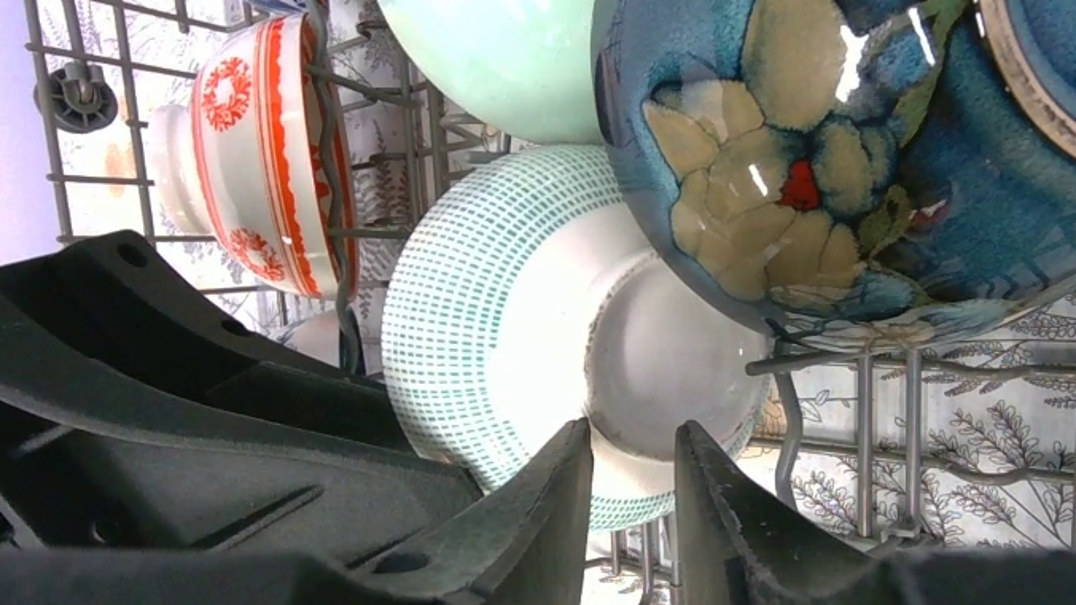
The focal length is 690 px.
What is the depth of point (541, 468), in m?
0.112
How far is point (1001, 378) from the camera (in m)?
0.183
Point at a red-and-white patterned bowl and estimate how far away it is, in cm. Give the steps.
Location: (255, 109)
Edges: (256, 26), (285, 291)
Apparent size = sqrt((285 - 256)^2 + (291 - 26)^2) = 267 px
Actual size ≈ 9.4 cm
Distance from the camera = focal length * actual size / apparent size = 690 * 9.4 / 267 = 24.3 cm
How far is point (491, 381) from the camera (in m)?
0.163
